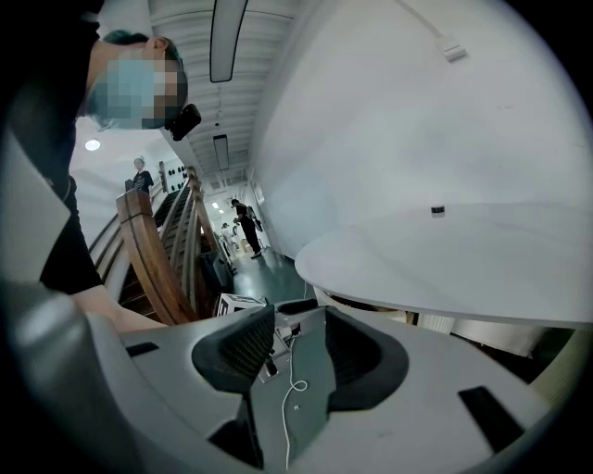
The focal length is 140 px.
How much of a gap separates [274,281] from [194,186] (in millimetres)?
2238

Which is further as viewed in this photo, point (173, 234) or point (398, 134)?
point (173, 234)

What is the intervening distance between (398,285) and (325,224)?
43.30 inches

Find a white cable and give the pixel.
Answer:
(283, 407)

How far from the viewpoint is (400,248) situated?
10.47 inches

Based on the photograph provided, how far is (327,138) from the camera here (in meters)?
0.841

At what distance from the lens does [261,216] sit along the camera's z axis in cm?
376.1

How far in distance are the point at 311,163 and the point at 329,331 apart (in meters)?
1.233

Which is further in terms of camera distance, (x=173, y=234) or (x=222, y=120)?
(x=222, y=120)

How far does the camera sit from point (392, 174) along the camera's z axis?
572mm

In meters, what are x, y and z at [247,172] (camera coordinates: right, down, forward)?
(-1.345, -1.715, 3.450)

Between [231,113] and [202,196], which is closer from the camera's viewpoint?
[231,113]

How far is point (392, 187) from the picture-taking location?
59.8 cm

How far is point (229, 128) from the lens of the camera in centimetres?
183.9

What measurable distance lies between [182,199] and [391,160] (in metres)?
2.126

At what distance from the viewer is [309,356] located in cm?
74.6

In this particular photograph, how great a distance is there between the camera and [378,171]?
0.633 m

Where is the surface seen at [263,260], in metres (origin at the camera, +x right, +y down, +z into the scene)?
(-0.831, 0.587, 3.300)
